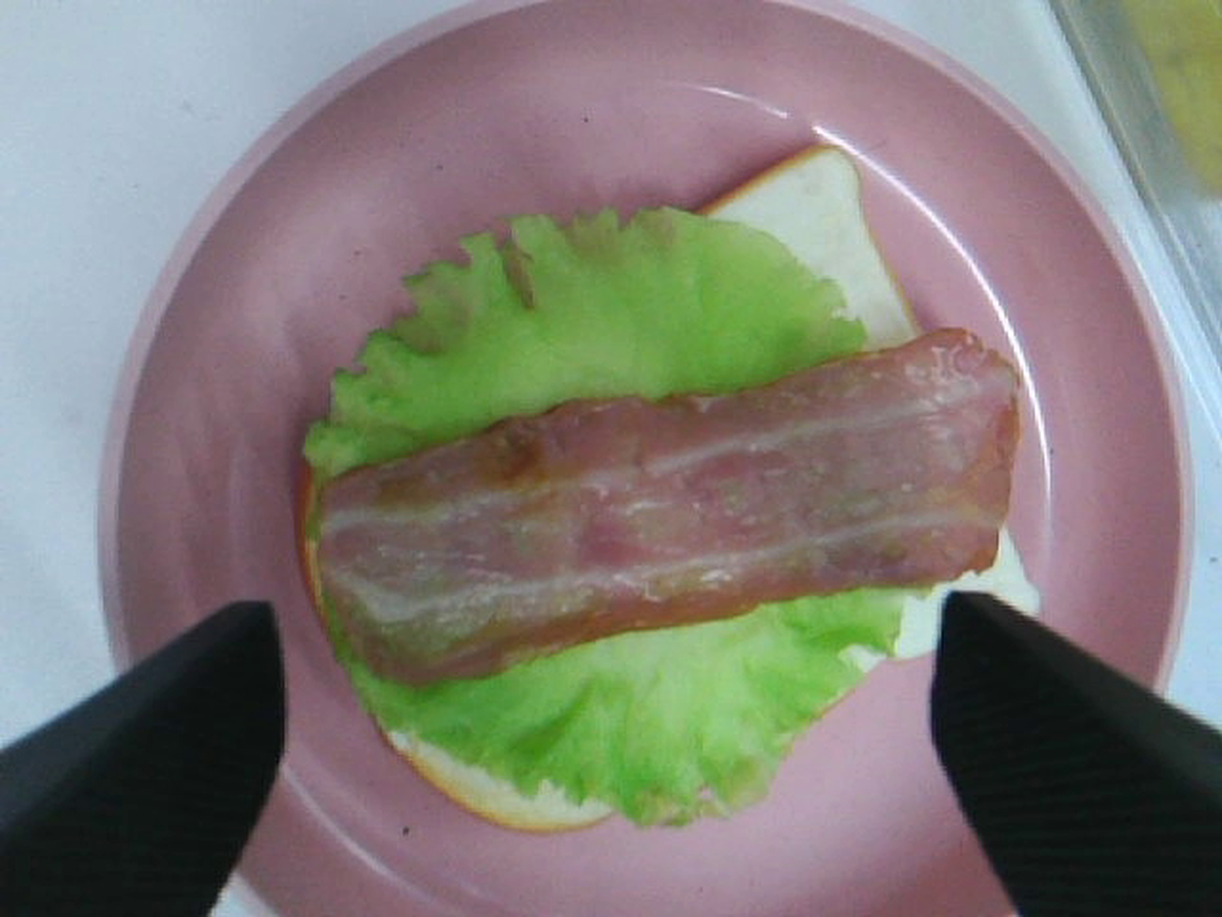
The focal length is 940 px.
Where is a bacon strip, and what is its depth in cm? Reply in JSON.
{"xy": [587, 520], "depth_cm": 16.0}
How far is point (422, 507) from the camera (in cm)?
16.0
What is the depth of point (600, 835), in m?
0.200
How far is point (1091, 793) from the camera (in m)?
0.078
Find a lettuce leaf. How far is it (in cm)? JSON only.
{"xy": [673, 725], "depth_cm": 18.1}
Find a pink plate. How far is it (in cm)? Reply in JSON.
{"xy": [558, 109], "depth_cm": 18.7}
